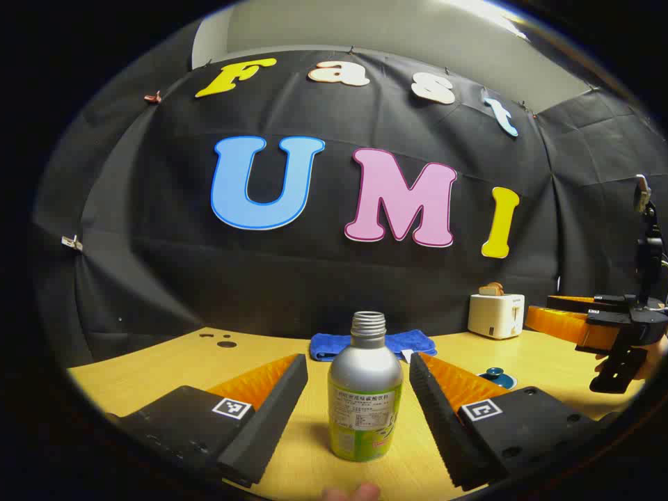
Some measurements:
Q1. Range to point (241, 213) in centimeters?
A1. 55

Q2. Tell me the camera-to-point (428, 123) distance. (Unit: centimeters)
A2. 60

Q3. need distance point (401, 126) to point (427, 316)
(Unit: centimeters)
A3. 69

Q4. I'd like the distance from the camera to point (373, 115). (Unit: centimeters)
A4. 58

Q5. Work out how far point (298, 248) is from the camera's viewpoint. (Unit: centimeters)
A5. 58

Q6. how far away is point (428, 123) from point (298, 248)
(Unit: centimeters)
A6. 63

